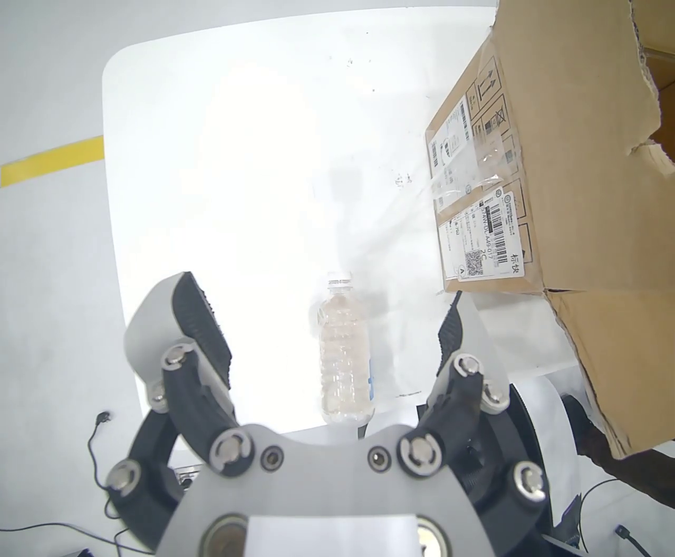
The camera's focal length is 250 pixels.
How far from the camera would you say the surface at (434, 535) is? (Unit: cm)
~4.4 cm
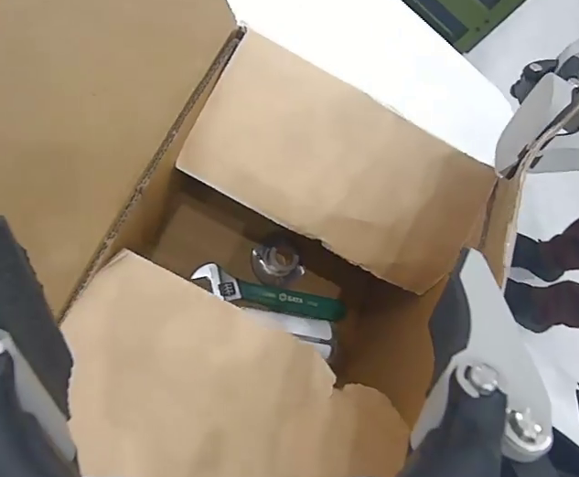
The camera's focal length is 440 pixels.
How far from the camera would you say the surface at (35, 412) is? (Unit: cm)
~7.4 cm
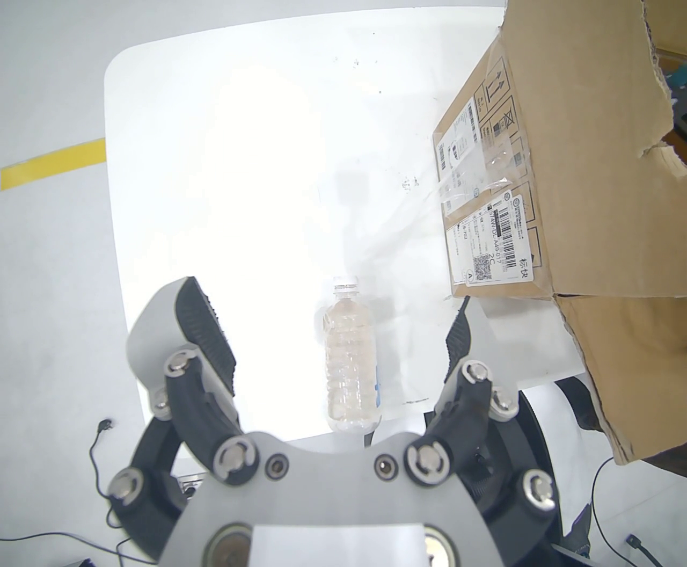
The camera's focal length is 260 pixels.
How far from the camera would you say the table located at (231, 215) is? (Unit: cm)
~34.2 cm
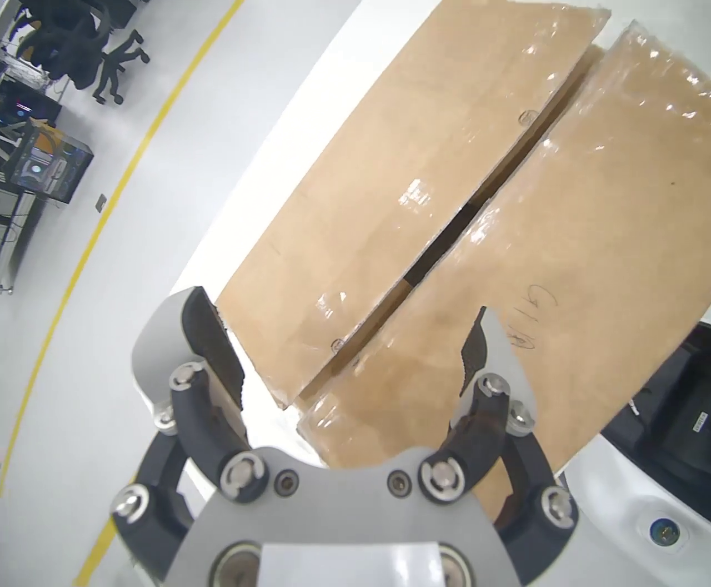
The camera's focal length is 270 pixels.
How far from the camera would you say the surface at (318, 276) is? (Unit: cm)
~19.7 cm
